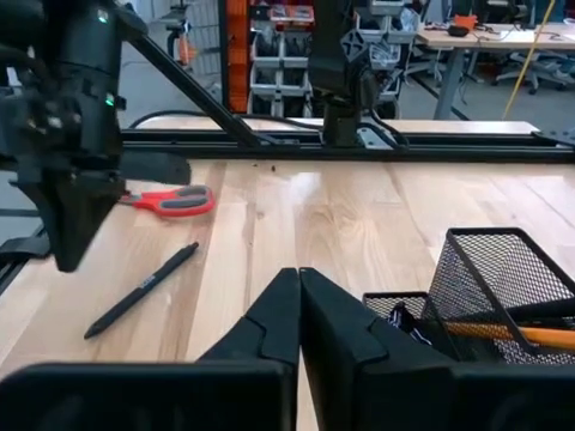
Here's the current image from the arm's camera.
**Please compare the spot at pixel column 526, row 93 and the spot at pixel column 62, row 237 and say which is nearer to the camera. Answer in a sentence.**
The nearer one is the spot at pixel column 62, row 237.

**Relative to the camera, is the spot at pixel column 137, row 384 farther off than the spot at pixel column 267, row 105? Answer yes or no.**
no

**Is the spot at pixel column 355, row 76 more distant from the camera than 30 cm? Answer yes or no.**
yes

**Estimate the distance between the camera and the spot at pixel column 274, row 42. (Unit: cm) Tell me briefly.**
Around 204.1 cm.

